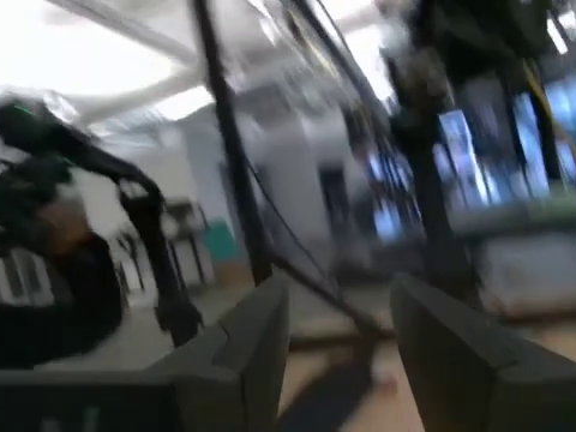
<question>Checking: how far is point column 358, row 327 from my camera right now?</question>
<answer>822 mm</answer>
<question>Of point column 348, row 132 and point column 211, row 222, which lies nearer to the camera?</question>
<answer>Point column 348, row 132</answer>
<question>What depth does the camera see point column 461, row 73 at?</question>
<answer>352 mm</answer>
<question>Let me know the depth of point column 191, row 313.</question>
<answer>927 mm</answer>
